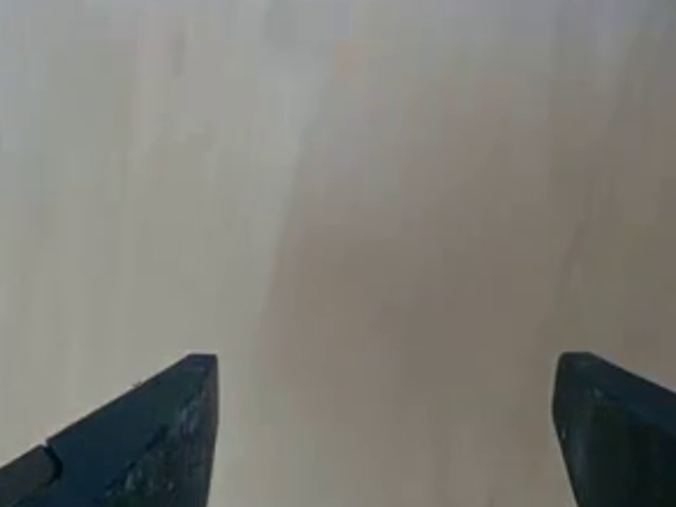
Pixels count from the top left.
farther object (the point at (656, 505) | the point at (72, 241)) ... point at (72, 241)
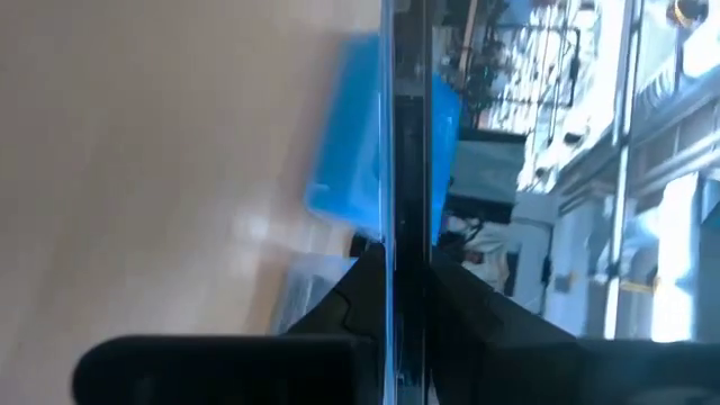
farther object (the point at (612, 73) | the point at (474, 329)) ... point at (612, 73)
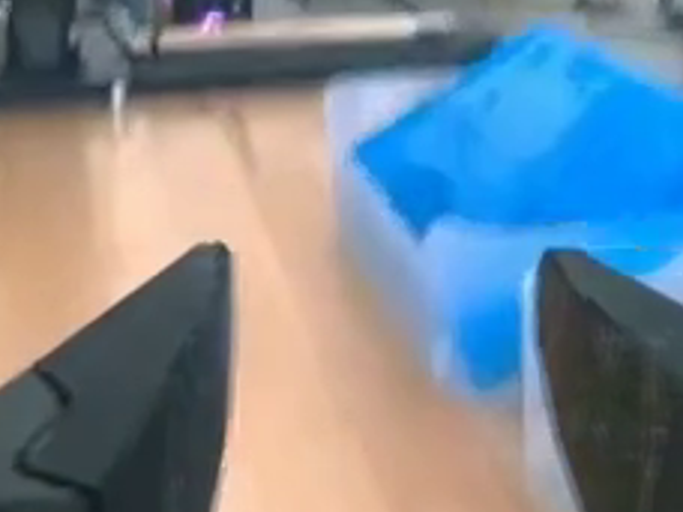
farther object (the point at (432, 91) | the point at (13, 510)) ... point at (432, 91)
